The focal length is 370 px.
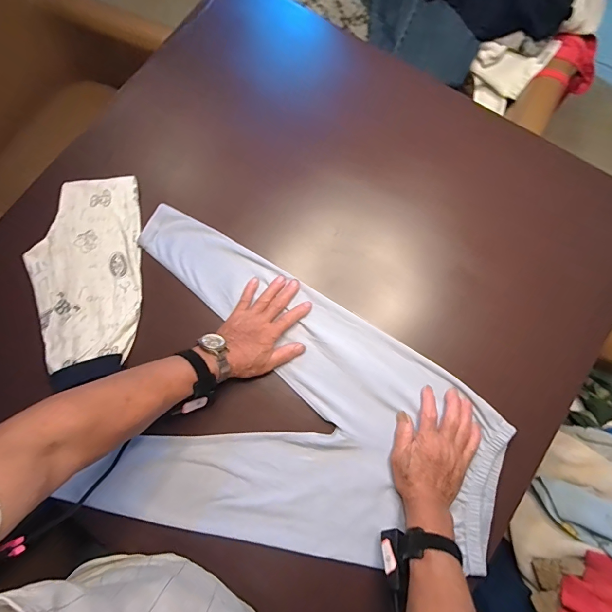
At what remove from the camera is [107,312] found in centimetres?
61.8

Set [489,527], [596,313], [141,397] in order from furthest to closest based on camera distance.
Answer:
[596,313] → [489,527] → [141,397]

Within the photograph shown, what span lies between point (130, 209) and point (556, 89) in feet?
3.236

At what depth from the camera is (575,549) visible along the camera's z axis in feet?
2.233

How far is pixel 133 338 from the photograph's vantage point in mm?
603

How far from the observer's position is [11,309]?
29.65 inches

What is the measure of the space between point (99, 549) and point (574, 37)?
1.473 metres

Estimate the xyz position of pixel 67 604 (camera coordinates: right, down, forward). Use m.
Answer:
(-0.170, 0.212, 0.265)

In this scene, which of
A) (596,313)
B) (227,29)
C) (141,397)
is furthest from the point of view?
(227,29)

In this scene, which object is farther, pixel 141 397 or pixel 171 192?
pixel 171 192

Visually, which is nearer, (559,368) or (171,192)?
(559,368)

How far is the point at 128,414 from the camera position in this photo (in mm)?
424

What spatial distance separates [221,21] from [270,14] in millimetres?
105

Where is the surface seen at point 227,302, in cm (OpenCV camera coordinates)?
(-12.9, -0.6, 61.6)

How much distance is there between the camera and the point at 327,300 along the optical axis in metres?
0.623

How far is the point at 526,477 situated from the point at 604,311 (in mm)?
303

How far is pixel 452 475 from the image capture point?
0.525 m

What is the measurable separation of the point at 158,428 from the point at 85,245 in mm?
339

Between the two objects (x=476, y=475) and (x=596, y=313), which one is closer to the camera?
(x=476, y=475)

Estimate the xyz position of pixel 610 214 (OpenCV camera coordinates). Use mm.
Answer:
(499, -150, 611)

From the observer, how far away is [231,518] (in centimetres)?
54.9

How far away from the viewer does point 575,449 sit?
2.362ft

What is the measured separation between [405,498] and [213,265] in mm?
463
